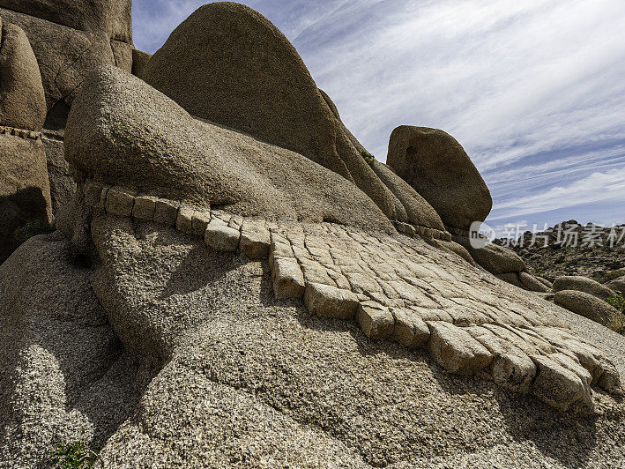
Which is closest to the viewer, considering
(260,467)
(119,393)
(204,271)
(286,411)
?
(260,467)

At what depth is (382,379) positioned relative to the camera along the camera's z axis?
3734 millimetres

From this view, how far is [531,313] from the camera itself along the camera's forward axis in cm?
660

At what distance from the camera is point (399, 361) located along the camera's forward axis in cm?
403

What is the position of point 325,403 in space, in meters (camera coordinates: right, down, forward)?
(0.13, 1.72, 3.39)

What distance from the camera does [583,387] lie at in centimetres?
404

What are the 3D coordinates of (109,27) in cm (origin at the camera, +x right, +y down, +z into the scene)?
(-862, -879, 1408)

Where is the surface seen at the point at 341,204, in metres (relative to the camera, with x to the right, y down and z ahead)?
(0.75, -0.77, 8.63)

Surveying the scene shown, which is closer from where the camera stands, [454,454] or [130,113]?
[454,454]

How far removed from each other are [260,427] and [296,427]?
35 cm

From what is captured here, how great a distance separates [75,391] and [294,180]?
599 centimetres

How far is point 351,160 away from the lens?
1106cm

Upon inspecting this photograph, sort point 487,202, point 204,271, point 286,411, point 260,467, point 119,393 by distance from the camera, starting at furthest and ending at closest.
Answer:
point 487,202, point 204,271, point 119,393, point 286,411, point 260,467

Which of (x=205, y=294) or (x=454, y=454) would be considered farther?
(x=205, y=294)

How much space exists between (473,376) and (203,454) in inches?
126

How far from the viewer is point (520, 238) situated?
43135mm

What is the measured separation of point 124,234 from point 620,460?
274 inches

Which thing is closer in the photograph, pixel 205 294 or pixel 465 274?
pixel 205 294

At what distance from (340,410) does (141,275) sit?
323 cm

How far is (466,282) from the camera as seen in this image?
7.72m

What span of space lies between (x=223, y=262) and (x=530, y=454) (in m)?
4.43

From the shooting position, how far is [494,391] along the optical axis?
3.98m

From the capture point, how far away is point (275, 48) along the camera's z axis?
391 inches
